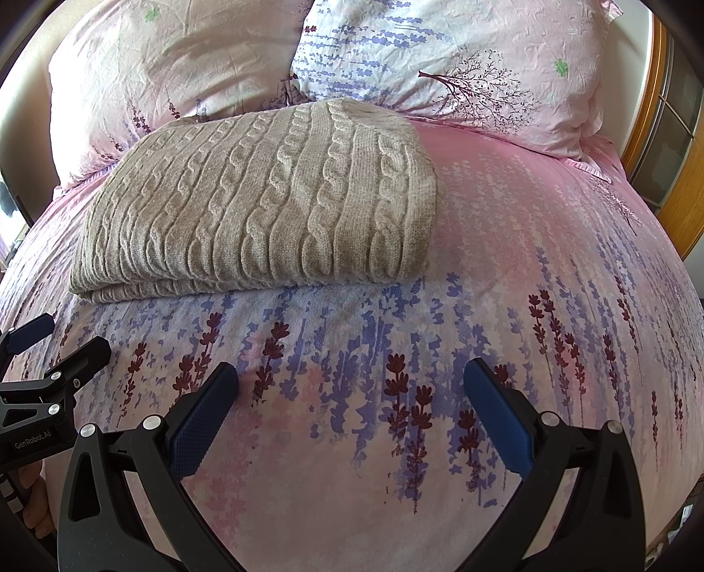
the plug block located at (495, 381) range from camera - No plug block in this image.
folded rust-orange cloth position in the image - Not in this picture.
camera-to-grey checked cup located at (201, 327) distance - Not in this picture.
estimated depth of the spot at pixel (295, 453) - 0.090 meters.
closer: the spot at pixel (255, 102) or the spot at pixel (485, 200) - The spot at pixel (485, 200).
